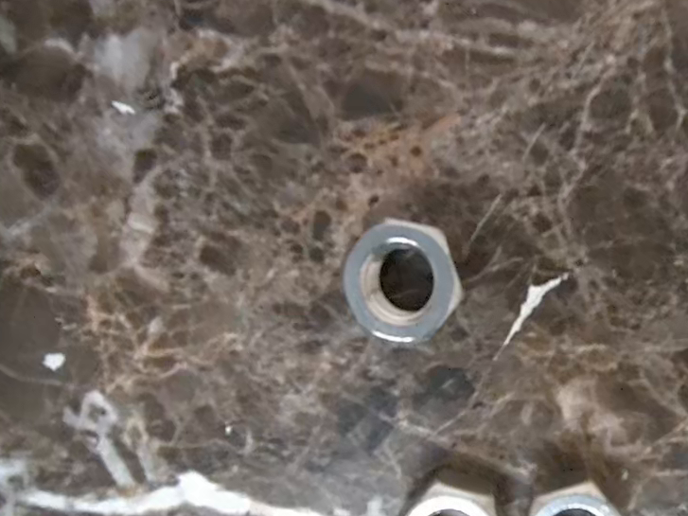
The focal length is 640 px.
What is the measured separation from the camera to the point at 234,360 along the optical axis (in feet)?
0.482

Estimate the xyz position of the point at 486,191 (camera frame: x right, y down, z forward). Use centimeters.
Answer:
(2.9, -1.3, 12.8)

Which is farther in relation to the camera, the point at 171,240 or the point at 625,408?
the point at 171,240

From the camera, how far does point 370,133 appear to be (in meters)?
0.135

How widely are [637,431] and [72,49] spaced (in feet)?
0.440

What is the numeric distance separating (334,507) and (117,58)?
0.095 metres

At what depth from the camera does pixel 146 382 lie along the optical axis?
0.153m

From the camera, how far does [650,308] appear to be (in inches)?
4.67

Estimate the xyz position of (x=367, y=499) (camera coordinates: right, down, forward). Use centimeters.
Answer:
(0.5, 4.9, 13.9)

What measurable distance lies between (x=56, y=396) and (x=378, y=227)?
0.081 metres

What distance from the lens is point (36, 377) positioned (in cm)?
16.1

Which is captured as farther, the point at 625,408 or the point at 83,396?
the point at 83,396

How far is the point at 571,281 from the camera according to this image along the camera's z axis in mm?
124

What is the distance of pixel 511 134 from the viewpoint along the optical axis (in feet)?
0.415

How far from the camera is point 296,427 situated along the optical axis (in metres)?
0.143

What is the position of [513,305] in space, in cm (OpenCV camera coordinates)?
(3.5, 0.9, 12.8)

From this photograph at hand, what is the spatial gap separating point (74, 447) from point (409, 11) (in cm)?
11.2

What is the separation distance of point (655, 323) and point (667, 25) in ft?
0.178

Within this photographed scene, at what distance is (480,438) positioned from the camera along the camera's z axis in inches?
5.16

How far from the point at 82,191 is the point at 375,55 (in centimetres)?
6.6
